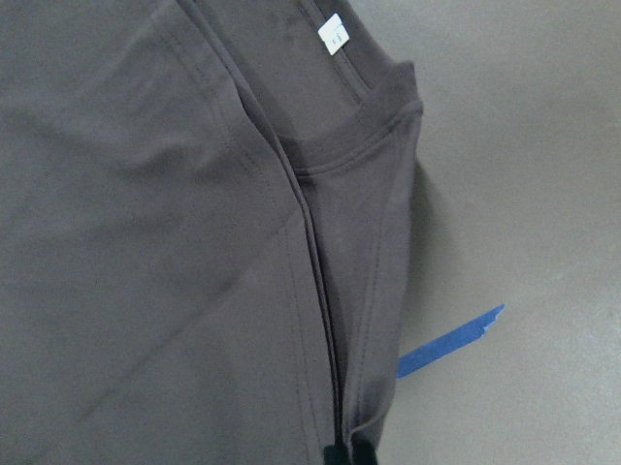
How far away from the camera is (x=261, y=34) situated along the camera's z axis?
27.4 cm

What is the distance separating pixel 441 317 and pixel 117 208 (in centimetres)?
23.6

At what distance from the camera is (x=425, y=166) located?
0.235 m

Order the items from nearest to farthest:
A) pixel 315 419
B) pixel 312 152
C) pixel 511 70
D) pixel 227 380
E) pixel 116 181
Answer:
pixel 511 70 → pixel 315 419 → pixel 312 152 → pixel 227 380 → pixel 116 181

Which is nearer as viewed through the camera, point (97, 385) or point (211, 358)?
point (211, 358)

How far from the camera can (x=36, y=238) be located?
339mm

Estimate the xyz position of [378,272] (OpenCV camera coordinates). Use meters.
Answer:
(0.030, 0.019, 0.203)

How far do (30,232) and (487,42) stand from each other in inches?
13.25

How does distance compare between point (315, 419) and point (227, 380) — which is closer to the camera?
point (315, 419)

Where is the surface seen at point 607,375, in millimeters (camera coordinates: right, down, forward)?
(148, 72, 224)

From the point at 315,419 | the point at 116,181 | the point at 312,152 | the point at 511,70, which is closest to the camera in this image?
the point at 511,70

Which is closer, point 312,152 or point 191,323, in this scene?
point 312,152

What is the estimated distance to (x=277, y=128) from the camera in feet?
0.917

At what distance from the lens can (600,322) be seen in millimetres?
222

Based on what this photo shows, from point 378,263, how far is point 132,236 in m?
0.200

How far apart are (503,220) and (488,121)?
51 mm

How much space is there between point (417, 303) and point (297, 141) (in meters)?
0.119

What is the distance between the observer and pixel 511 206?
0.746 feet

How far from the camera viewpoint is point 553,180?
223 mm

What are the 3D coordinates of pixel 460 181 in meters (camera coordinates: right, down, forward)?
(0.077, -0.026, 0.232)

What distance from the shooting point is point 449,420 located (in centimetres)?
24.2

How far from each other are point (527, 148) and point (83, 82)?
0.304 m

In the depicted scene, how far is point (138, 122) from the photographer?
317mm
